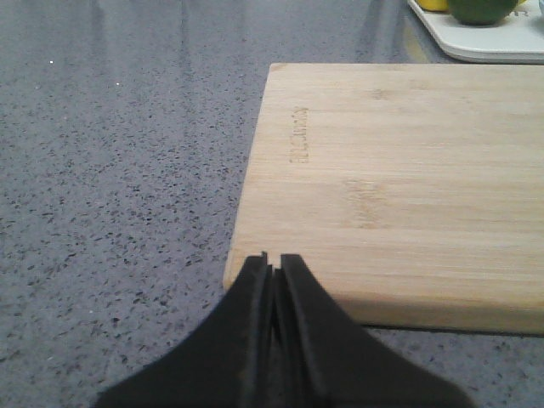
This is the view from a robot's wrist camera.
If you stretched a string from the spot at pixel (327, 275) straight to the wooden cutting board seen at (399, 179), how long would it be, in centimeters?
roughly 7.2 cm
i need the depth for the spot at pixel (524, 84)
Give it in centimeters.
roughly 29.2 cm
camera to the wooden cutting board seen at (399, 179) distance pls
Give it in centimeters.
roughly 19.6 cm
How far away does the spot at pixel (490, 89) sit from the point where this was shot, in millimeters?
roughly 286 mm
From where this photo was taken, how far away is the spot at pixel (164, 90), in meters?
roughly 0.334 m
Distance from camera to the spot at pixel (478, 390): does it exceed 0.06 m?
yes
